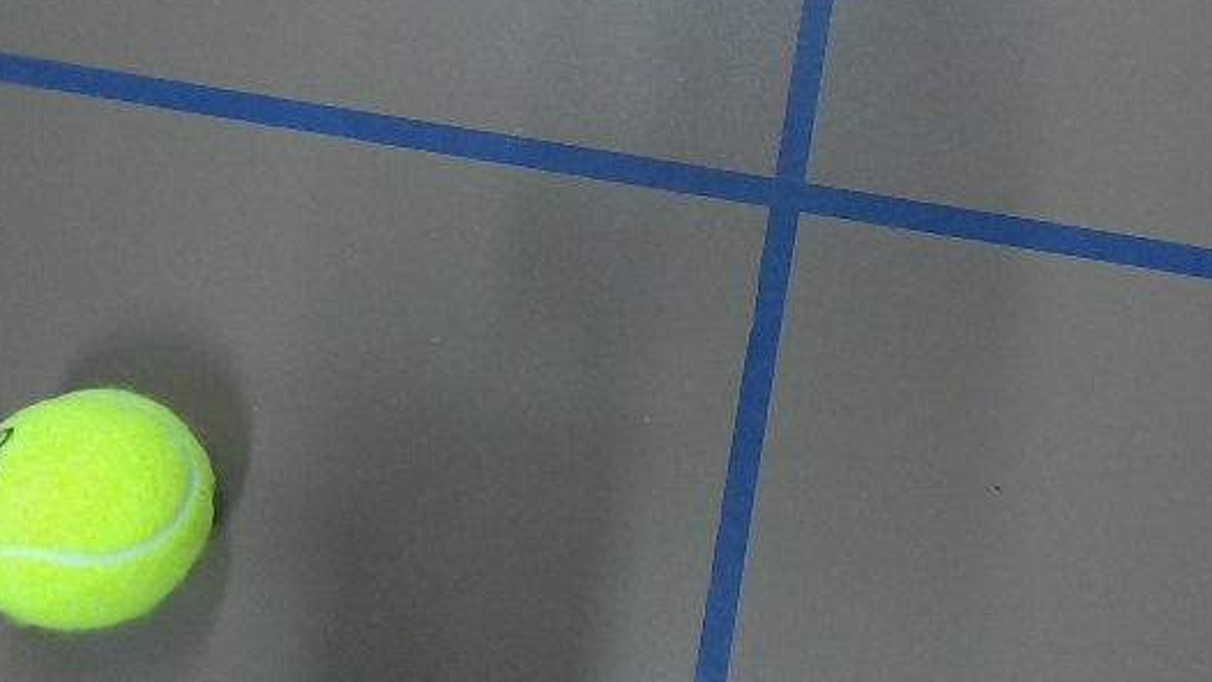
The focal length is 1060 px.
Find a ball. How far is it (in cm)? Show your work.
Position in the image: (81, 517)
Edge pixels: (82, 390), (82, 630)
Apparent size = 630 − 390 = 240 px
Actual size ≈ 6.7 cm
Distance from the camera = focal length × actual size / apparent size = 1060 × 6.7 / 240 = 29.6 cm
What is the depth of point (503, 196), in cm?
36.2
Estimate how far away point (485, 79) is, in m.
0.37
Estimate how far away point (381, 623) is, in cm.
34.5
